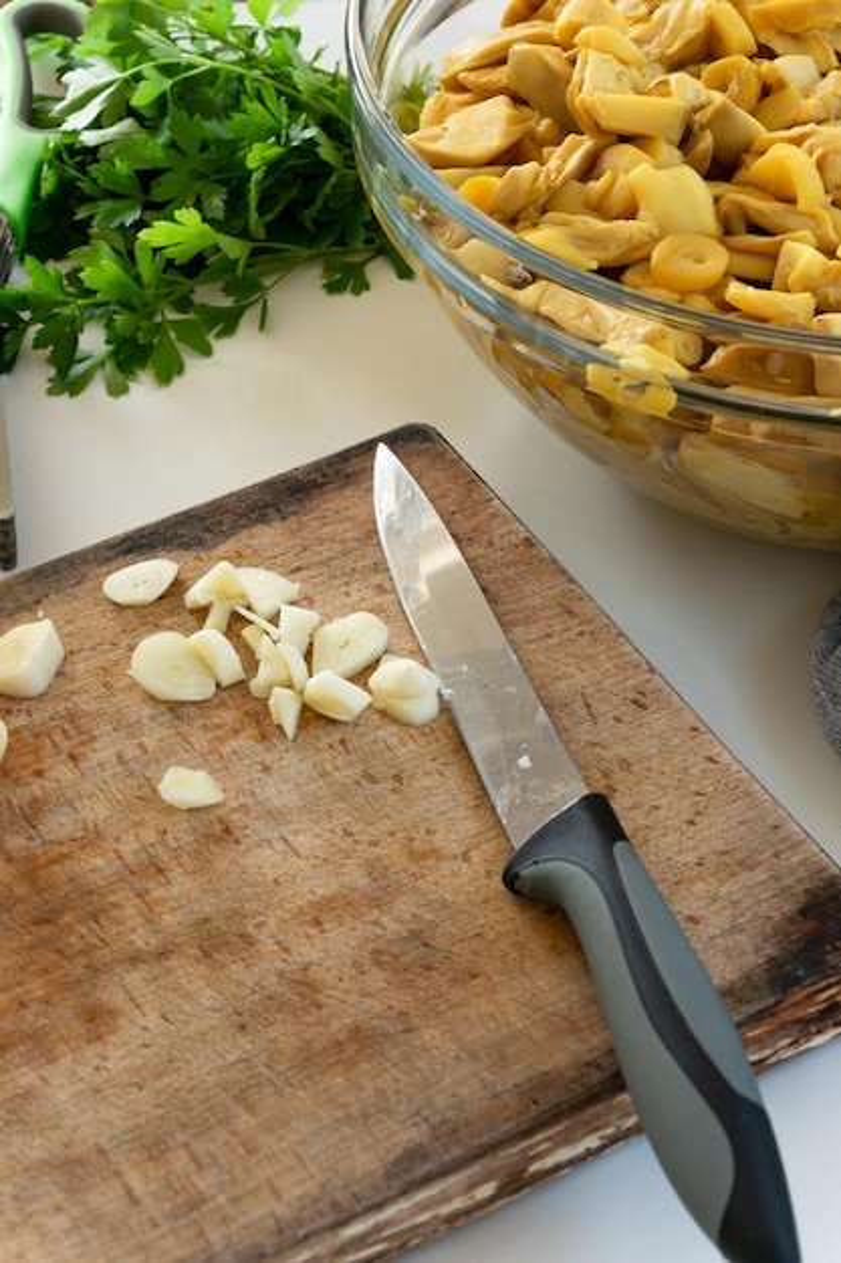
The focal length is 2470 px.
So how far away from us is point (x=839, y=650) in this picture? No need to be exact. 63 cm
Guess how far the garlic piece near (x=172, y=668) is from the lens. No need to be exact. 65 cm
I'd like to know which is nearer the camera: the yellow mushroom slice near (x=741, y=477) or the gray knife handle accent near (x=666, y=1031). The gray knife handle accent
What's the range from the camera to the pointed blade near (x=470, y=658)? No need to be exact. 64 cm
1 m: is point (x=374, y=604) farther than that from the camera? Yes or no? No
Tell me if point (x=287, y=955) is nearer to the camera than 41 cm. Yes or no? No
